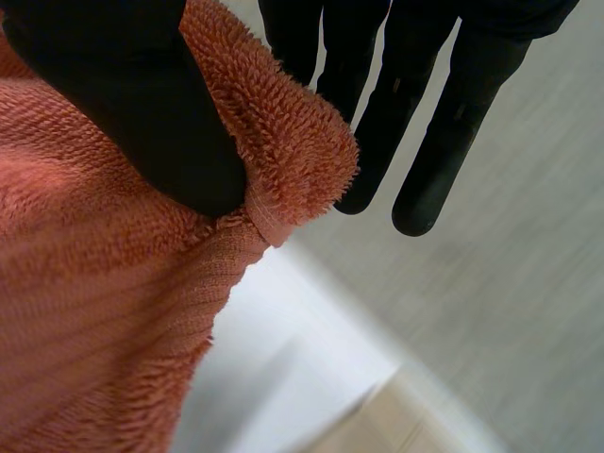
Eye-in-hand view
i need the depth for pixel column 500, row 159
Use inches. 19.2 inches.
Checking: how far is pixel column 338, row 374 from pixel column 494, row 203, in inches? 12.0 inches.
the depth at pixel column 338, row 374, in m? 0.393 meters.
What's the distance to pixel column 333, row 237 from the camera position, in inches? 22.4 inches.
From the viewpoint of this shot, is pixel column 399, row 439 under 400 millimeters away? Yes.
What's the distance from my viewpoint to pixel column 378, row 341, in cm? 54.7 centimeters.
